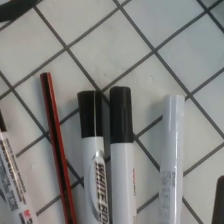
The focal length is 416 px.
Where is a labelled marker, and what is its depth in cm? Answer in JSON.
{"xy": [4, 157], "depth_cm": 27.1}
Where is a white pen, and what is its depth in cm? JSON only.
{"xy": [170, 178], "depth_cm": 26.7}
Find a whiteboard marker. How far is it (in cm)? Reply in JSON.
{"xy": [98, 185], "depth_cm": 26.8}
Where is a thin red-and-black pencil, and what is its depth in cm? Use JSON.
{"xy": [60, 178], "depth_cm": 27.8}
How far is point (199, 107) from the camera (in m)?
0.283
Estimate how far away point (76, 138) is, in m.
0.284
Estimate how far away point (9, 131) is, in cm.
28.7
